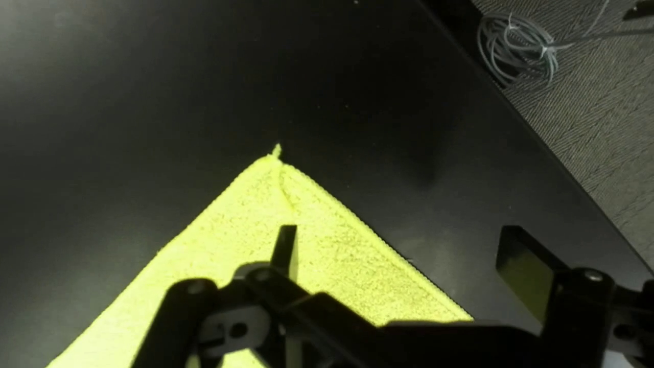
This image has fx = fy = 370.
Estimate how far from the lens the surface at 37,81 is.
(A) 789 mm (B) 364 mm (C) 78 mm (D) 168 mm
-> (D)
Please give distance of the surface at 112,93 from the surface at 586,148.
(A) 706 mm (B) 1139 mm
-> (B)
The surface at 112,93 — depth?
(A) 118 mm (B) 172 mm
-> (B)
